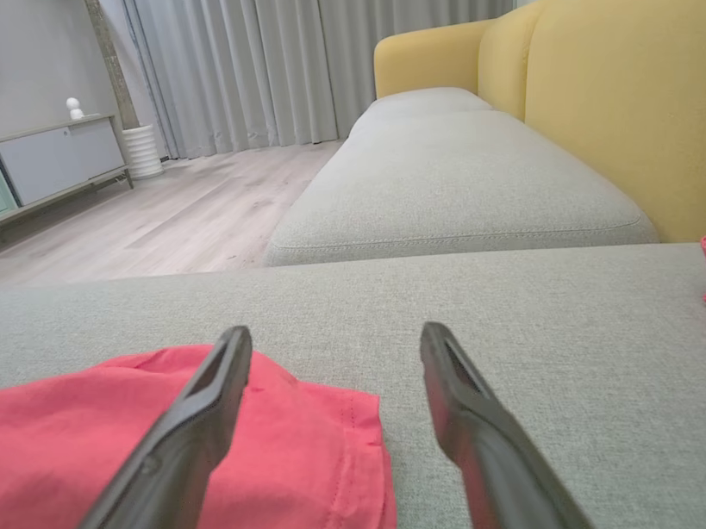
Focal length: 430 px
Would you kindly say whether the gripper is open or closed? The gripper is open.
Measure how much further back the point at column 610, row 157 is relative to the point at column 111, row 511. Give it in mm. The point at column 610, row 157 is farther by 732 millimetres.
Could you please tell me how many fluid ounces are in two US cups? There are 16 US fluid ounces in two US cups.
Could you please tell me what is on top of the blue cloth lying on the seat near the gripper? The cloth is red, not blue, and nothing is resting on it.
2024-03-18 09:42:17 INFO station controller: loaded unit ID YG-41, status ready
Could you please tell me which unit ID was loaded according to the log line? The loaded unit ID was YG-41.
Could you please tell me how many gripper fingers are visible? Two gripper fingers
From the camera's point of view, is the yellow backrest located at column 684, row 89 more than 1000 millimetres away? no
